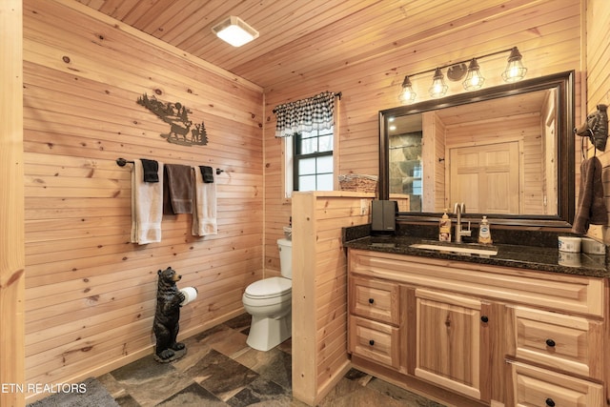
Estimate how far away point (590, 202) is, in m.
1.346
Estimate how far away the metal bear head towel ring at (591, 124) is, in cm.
137.7
